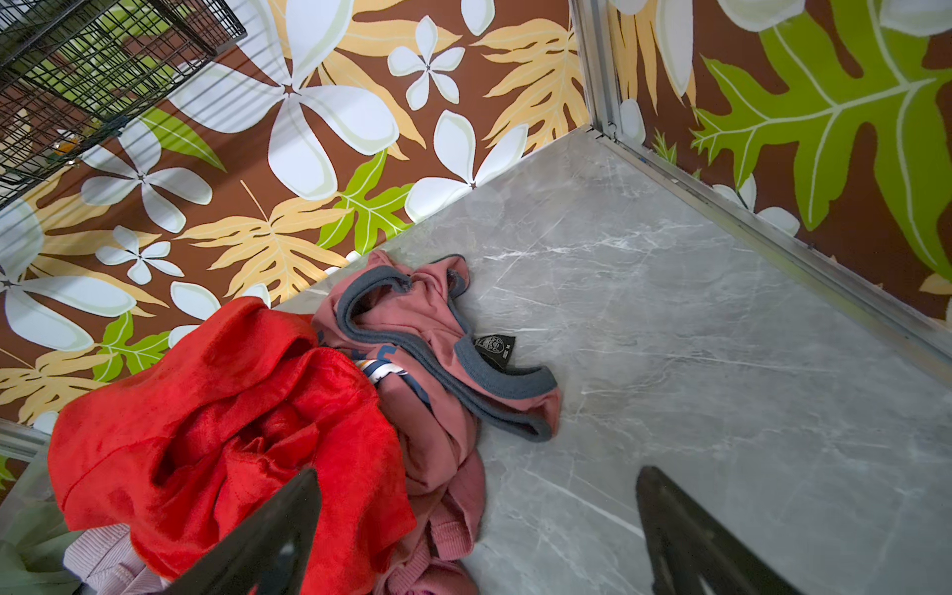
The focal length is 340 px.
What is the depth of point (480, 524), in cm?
23.2
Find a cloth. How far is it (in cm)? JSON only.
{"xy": [176, 447], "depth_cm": 19.8}
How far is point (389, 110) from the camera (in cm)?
46.1
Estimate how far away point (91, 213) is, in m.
0.457
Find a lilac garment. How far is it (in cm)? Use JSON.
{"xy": [100, 559], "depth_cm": 25.4}
